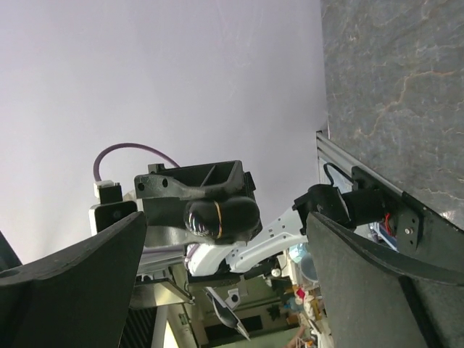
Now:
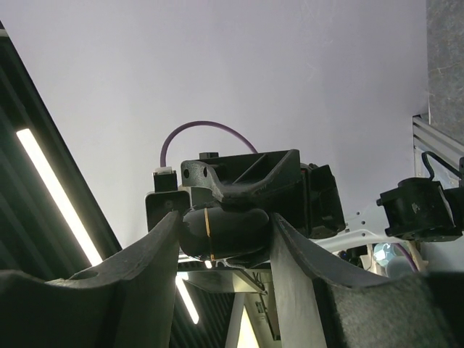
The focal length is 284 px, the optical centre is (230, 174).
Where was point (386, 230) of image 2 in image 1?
[300, 230]
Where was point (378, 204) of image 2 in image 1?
[293, 209]
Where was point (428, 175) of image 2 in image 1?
[329, 182]
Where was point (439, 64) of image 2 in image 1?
[334, 91]
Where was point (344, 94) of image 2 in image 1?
[260, 110]
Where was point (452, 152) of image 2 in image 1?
[346, 162]
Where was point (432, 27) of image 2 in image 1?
[328, 60]
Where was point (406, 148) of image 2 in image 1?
[311, 158]
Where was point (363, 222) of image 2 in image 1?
[283, 226]
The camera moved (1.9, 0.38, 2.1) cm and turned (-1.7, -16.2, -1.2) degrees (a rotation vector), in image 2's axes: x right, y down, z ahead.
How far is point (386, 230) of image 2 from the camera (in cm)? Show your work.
Same point in image 1: (300, 230)
Lens distortion: small
Corrected for the turn = (300, 230) rotated by (1.7, 16.2, 1.2) degrees = (392, 230)
Shift in x = 392 − 386 = 6 px, too small to triangulate
Estimated depth ≈ 41.3 cm
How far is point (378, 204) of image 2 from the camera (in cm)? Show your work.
Same point in image 1: (293, 209)
Lens distortion: small
Corrected for the turn = (293, 209) rotated by (1.7, 16.2, 1.2) degrees = (384, 206)
Shift in x = 384 − 378 = 6 px, too small to triangulate
Estimated depth ≈ 43.0 cm
